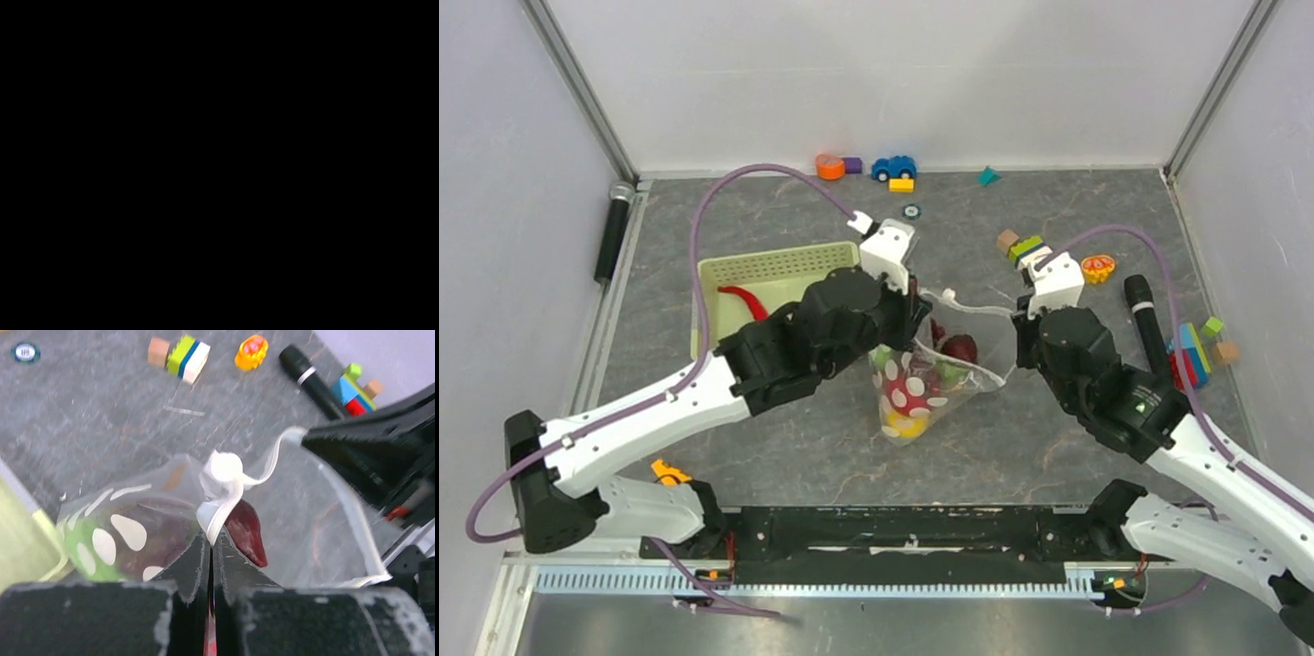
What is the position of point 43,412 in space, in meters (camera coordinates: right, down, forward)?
(-0.258, -0.119, 0.431)

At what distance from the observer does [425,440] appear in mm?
158

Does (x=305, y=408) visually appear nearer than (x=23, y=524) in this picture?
No

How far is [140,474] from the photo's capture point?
0.436 m

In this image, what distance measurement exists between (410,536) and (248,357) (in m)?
0.432

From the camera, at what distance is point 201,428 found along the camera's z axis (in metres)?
0.490

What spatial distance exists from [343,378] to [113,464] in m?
0.455

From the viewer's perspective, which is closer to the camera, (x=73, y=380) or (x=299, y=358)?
(x=73, y=380)

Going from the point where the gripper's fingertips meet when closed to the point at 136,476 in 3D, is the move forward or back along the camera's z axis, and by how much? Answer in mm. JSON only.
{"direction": "forward", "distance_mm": 274}

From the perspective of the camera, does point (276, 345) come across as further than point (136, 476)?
Yes

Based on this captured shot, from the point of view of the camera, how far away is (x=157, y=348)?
484mm

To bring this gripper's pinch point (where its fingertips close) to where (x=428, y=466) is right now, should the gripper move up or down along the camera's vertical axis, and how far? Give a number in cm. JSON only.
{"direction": "up", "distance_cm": 3.4}

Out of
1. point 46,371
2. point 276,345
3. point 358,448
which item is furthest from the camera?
point 276,345

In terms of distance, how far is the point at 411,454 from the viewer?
170mm

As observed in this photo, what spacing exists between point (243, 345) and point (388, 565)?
0.457m

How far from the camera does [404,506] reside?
18.9cm

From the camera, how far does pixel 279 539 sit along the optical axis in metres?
0.458

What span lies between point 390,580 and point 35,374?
24.92 inches

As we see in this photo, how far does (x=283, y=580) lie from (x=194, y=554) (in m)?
0.368

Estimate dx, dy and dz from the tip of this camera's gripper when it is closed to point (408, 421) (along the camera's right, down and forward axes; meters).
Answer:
(0.112, -0.060, 0.018)

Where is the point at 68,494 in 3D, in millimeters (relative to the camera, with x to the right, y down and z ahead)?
(-206, 2, 403)

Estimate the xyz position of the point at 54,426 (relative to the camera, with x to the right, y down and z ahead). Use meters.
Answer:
(-0.239, -0.097, 0.429)

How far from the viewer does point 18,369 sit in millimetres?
444

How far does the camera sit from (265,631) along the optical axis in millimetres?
30

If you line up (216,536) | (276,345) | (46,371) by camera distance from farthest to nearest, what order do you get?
1. (276,345)
2. (46,371)
3. (216,536)

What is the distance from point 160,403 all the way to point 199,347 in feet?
0.400

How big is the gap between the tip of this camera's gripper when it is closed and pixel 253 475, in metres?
0.343
